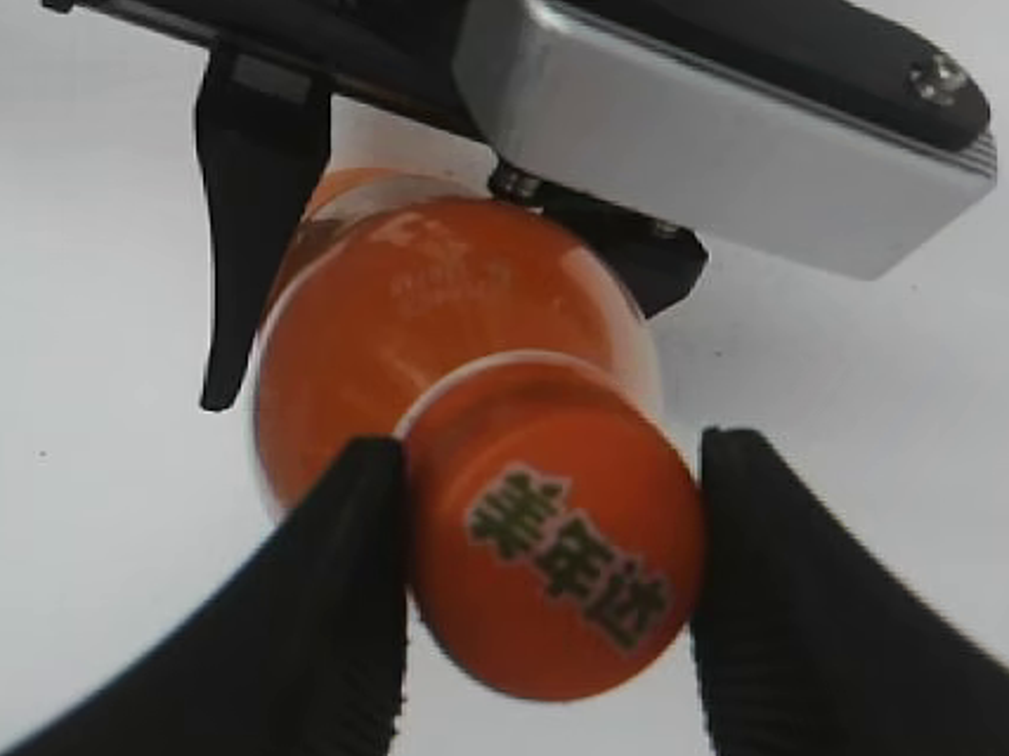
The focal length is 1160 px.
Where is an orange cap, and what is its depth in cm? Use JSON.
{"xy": [554, 502], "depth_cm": 10.9}
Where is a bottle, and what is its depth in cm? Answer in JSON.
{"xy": [445, 320], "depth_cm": 15.1}
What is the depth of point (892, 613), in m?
0.084
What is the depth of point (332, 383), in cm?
15.4
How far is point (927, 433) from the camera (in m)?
0.388
